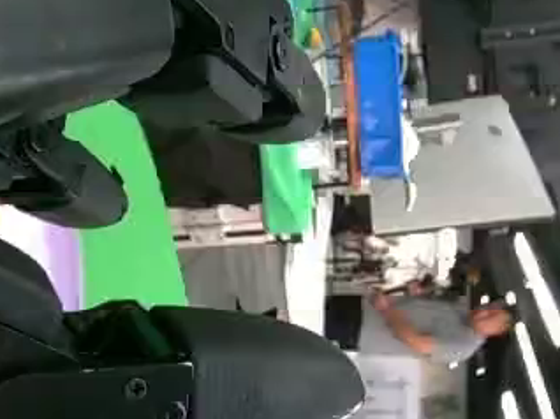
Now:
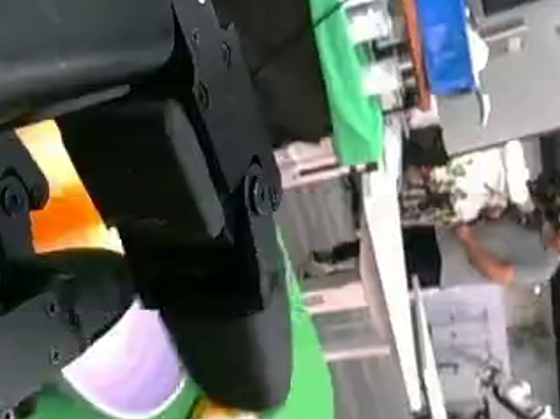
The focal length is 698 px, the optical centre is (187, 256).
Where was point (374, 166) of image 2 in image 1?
[298, 237]
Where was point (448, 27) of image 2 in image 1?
[383, 115]
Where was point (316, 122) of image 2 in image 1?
[247, 188]
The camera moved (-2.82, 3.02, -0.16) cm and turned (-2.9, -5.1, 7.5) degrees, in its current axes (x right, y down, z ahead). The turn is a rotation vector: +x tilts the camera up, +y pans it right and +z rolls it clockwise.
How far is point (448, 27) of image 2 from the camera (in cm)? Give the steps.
Match in image 1: (383, 115)
Lens distortion: small
Corrected for the turn = (383, 115) rotated by (2.9, 5.1, -7.5) degrees = (431, 44)
Disparity in x = 431 - 448 = -17 px
Pixels from centre = 431 - 187 = 244 px
Depth = (focal length * move right - pixels from centre * move ahead) / disparity = (698 * (-2.82) - 244 * (-0.16)) / (-17) = (-1968.36 - (-39.04)) / (-17) = -1929.32 / (-17) = 113.5 cm
